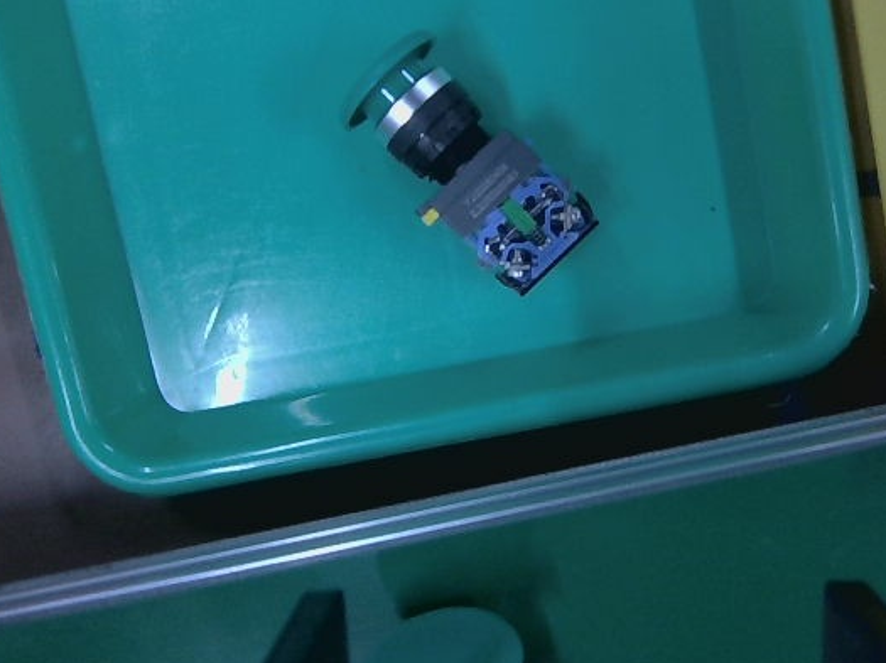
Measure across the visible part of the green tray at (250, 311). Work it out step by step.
Real size ≈ 24.7 cm
Edges: (6, 215), (840, 96)
Size in the image = √((840 − 6)² + (215 − 96)²) = 842 px
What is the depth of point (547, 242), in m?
0.232
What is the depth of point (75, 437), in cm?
24.2
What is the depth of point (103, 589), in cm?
20.7
